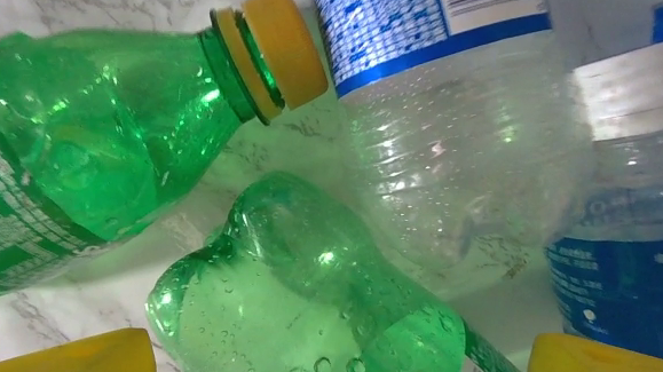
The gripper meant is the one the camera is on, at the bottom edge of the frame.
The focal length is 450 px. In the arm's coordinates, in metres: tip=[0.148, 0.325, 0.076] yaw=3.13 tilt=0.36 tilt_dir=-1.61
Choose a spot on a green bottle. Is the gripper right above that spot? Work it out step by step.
Green bottle: at (329, 343)
Where the gripper would land: (342, 321)
Offset right in the picture ≈ -0.003 m
Offset up in the picture ≈ -0.005 m
Picture right, in the arm's axes = (cos(yaw), sin(yaw)) = (cos(3.13), sin(3.13)) = (-1.000, 0.012)
Picture up, in the arm's axes = (-sin(yaw), cos(yaw)) = (-0.012, -1.000)
Move = offset right · picture right + offset up · picture up = -0.003 · (-1.000, 0.012) + (-0.005) · (-0.012, -1.000) = (0.003, 0.005) m
New position = tip + move = (0.148, 0.325) + (0.003, 0.005) = (0.151, 0.330) m
Length of the move = √(0.003² + 0.005²) = 0.006 m
Lined up (within 0.02 m)? 0.006 < 0.02, so yes
